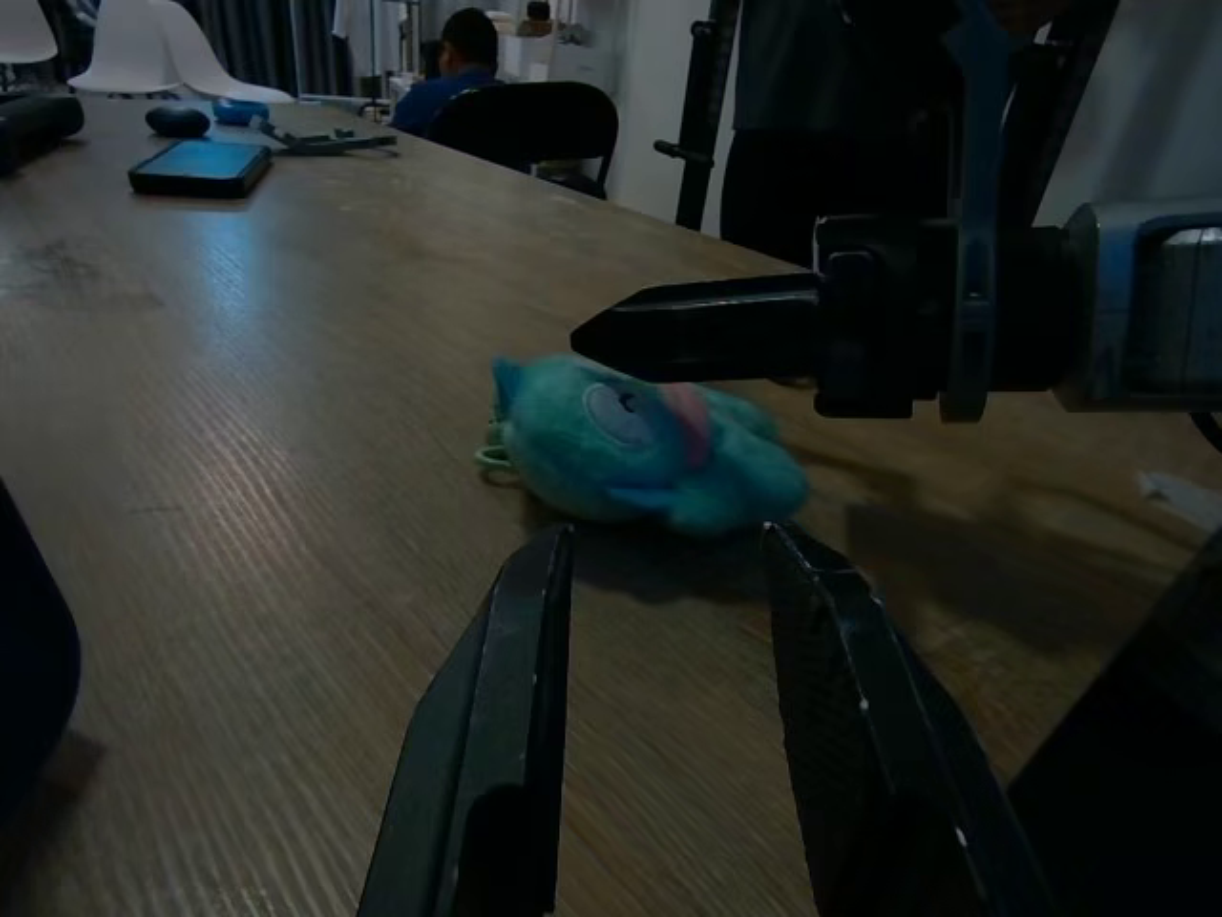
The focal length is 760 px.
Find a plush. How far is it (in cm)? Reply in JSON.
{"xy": [640, 449], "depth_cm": 22.9}
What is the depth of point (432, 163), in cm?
80.9
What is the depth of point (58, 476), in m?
0.249
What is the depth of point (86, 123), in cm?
83.1
